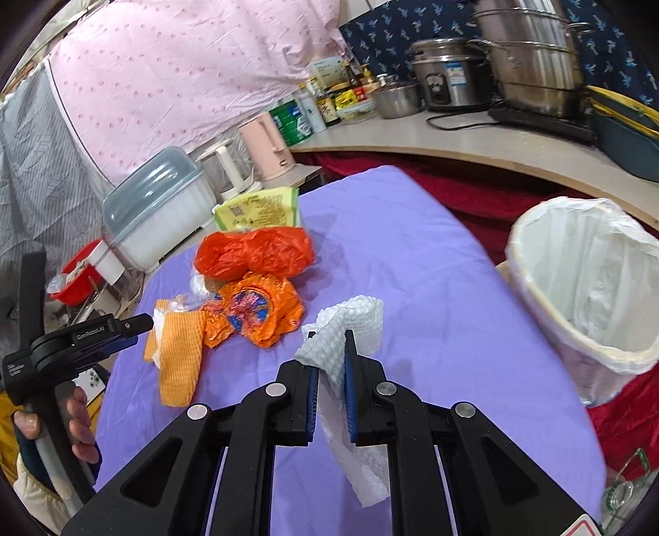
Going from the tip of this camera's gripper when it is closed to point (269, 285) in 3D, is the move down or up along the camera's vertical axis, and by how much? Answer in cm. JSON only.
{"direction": "up", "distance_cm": 2.6}

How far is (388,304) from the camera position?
262 mm

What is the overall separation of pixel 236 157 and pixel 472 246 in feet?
2.869

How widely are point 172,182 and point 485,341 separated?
879mm

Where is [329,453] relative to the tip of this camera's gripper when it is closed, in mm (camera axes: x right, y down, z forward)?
(-3, 106, 41)

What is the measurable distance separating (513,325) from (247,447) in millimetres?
235

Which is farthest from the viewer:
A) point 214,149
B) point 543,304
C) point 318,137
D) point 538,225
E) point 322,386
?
point 318,137

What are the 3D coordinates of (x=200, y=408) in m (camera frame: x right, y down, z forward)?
(-0.041, 0.041, 0.065)

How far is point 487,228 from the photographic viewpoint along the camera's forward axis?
1.640ft

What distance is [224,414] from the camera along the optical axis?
71mm

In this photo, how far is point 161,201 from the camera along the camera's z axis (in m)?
0.628

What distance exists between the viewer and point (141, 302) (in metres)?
0.494

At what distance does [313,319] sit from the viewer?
0.922ft

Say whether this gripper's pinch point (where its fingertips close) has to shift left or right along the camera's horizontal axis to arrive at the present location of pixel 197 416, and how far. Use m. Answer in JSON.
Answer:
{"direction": "left", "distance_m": 0.041}

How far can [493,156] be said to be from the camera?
34.2cm

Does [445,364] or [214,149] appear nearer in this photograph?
[445,364]

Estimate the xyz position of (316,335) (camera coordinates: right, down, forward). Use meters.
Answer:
(-0.006, 0.024, 0.102)

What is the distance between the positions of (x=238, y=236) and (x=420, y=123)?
2.031ft

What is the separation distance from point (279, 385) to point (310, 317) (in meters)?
0.205

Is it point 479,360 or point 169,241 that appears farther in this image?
point 169,241

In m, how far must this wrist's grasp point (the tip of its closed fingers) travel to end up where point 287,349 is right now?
0.146

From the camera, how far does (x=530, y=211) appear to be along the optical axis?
0.239 metres

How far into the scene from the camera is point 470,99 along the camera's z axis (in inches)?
21.40

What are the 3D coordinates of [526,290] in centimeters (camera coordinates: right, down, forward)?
(17.7, 1.2, 18.3)

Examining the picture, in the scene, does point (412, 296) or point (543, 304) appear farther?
point (412, 296)

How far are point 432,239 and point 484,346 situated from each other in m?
0.163

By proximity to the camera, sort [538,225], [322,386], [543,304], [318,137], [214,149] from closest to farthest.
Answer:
[322,386], [543,304], [538,225], [214,149], [318,137]
